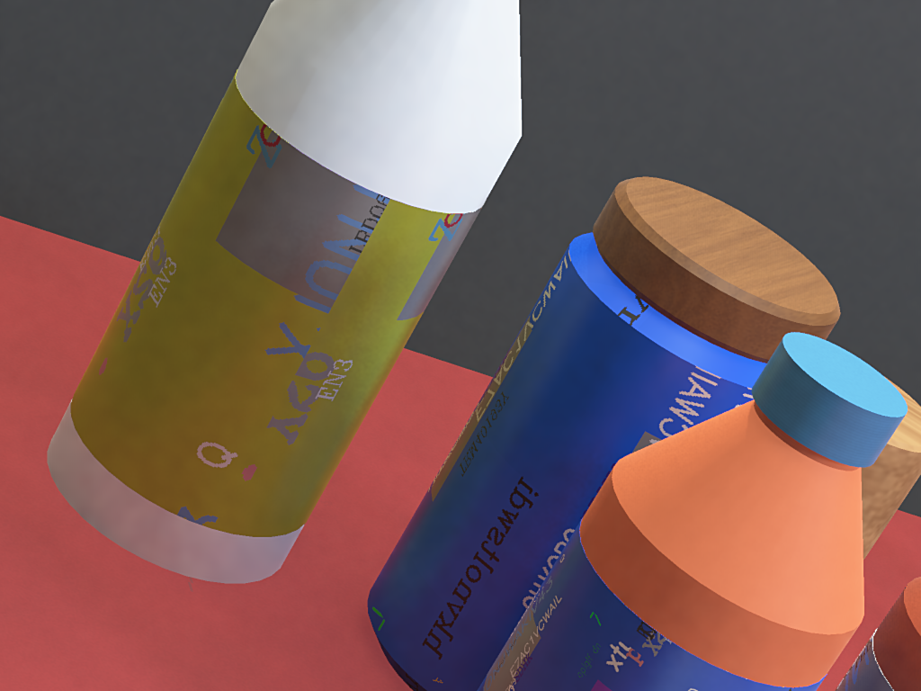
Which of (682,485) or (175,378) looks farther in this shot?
(175,378)

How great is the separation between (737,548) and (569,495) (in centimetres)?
8.7

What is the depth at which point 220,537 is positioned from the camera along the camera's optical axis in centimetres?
61.7

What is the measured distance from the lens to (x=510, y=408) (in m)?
0.602

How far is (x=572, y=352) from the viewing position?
58.9 cm

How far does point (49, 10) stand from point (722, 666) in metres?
0.592

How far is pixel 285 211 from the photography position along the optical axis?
0.582 meters

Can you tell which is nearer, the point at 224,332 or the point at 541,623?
the point at 541,623

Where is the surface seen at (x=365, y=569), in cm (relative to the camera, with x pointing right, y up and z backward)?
(-2.5, -6.0, -66.8)

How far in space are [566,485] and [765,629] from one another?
0.304 ft

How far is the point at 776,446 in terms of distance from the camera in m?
0.516

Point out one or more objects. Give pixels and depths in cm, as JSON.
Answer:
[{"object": "bottle", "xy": [719, 545], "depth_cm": 51.1}]

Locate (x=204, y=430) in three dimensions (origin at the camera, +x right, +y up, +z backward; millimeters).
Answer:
(-62, -21, -603)

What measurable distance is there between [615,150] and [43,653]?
2.011 ft

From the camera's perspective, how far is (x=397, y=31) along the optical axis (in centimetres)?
57.2

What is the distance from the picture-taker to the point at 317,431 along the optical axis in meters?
0.611

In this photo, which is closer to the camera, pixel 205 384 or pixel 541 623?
pixel 541 623

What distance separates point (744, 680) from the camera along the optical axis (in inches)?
20.34
